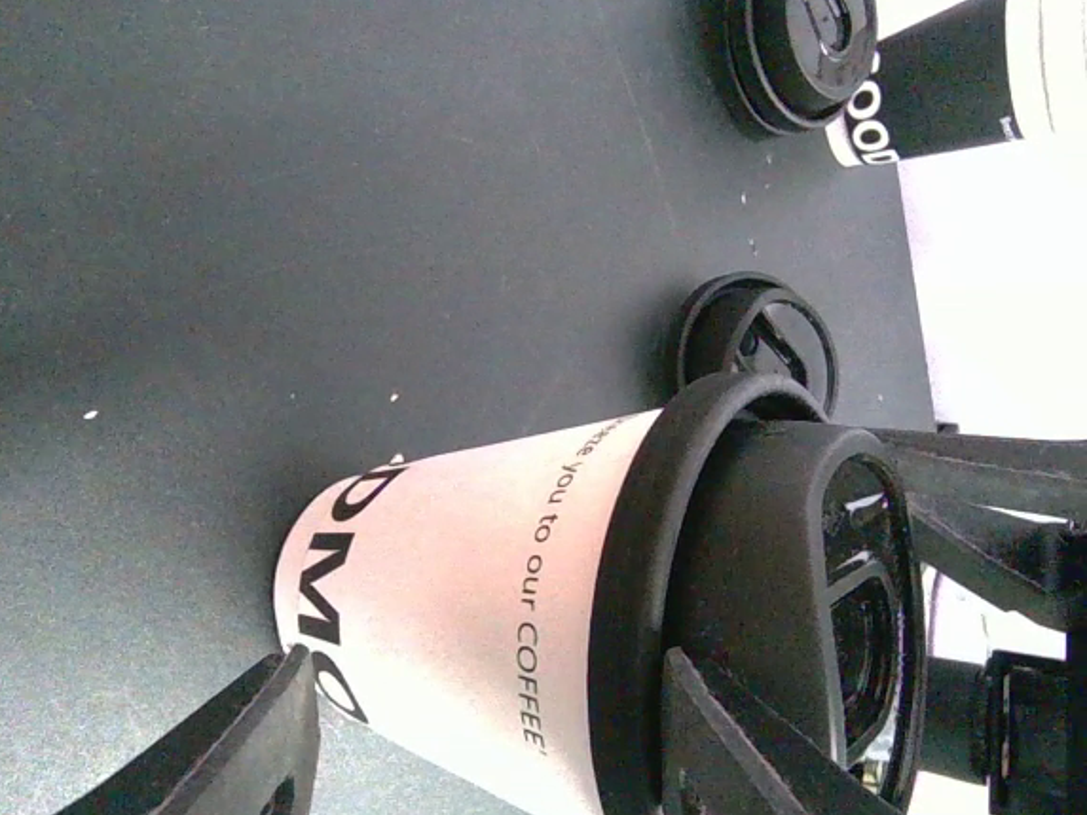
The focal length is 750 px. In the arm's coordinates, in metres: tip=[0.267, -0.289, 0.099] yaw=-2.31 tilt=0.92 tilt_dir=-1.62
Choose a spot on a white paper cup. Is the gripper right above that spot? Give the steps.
White paper cup: pixel (469, 599)
Going straight down, the gripper lands at: (179, 614)
Gap right in the image ≈ 0.012 m
Gap up in the image ≈ 0.010 m
Image right, in the arm's axes = (cos(yaw), sin(yaw)) = (cos(-2.31), sin(-2.31)) = (-0.674, -0.739)
Image up, in the arm's axes = (-sin(yaw), cos(yaw)) = (0.739, -0.674)
Move = gap right × image right + gap up × image up = 0.012 × (-0.674, -0.739) + 0.010 × (0.739, -0.674) = (-0.001, -0.016) m
Goal = tip + move = (0.267, -0.289) + (-0.001, -0.016) = (0.266, -0.305) m
Length of the move = √((-0.001)² + (-0.016)²) = 0.016 m
Lined up (within 0.02 m)? 0.016 < 0.02, so yes
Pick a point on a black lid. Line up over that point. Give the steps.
Black lid: pixel (803, 35)
Going straight down, the gripper lands at: (179, 614)
Gap right in the image ≈ 0.239 m
Gap up in the image ≈ 0.225 m
Image right, in the arm's axes = (cos(yaw), sin(yaw)) = (cos(-2.31), sin(-2.31)) = (-0.674, -0.739)
Image up, in the arm's axes = (-sin(yaw), cos(yaw)) = (0.739, -0.674)
Move = gap right × image right + gap up × image up = 0.239 × (-0.674, -0.739) + 0.225 × (0.739, -0.674) = (0.005, -0.328) m
Goal = tip + move = (0.267, -0.289) + (0.005, -0.328) = (0.272, -0.617) m
Length of the move = √(0.005² + (-0.328)²) = 0.328 m
Lined up before moving (within 0.02 m)? 0.328 ≥ 0.02, so no
